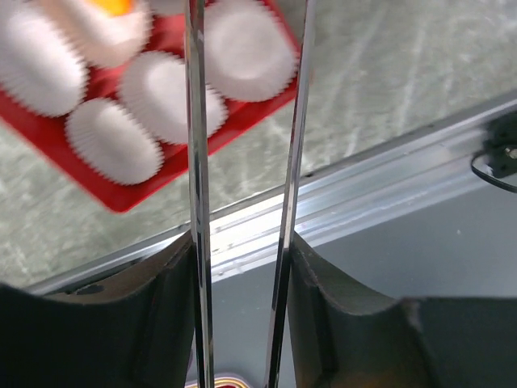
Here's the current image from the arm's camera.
If the white paper cup at [105, 135] must end up exactly halfway across the photo, which way does it travel, right or left?
right
Sliding the white paper cup at [105, 135] straight sideways out of the frame, which way is the longer trip, right or left?
right
